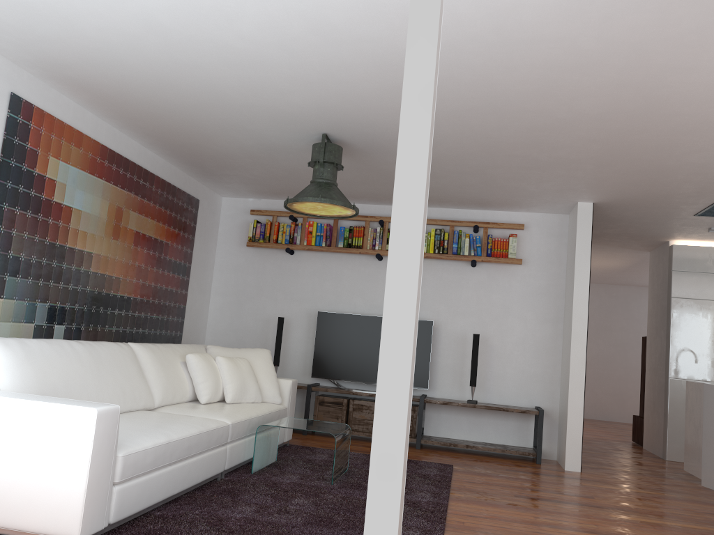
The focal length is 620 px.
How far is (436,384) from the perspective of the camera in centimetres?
646

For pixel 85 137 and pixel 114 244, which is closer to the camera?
pixel 85 137

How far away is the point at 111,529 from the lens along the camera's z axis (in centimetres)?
275

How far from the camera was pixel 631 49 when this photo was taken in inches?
119

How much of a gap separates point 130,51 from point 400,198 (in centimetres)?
259

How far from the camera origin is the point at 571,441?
5650 millimetres

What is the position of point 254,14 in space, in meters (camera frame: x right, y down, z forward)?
(-0.50, -1.24, 3.02)

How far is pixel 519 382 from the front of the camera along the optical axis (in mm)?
6318

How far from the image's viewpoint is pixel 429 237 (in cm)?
653

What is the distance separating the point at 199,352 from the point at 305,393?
1861 mm

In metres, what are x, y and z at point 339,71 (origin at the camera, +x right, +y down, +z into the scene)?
(-0.10, -1.13, 3.56)

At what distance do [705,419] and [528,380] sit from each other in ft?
5.21

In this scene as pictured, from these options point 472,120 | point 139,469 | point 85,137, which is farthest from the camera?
point 85,137

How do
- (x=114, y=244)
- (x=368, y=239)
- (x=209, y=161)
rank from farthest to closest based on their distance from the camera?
(x=368, y=239) → (x=209, y=161) → (x=114, y=244)

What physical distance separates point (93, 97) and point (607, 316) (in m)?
9.93

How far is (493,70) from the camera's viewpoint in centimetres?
338

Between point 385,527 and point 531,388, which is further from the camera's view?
point 531,388

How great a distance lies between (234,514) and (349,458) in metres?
1.98

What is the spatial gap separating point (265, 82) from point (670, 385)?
18.8 ft

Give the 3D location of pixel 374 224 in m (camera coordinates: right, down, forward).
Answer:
(0.19, -0.47, 6.82)

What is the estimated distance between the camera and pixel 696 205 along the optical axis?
5.68m

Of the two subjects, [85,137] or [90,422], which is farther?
[85,137]

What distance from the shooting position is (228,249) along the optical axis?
7.08 meters
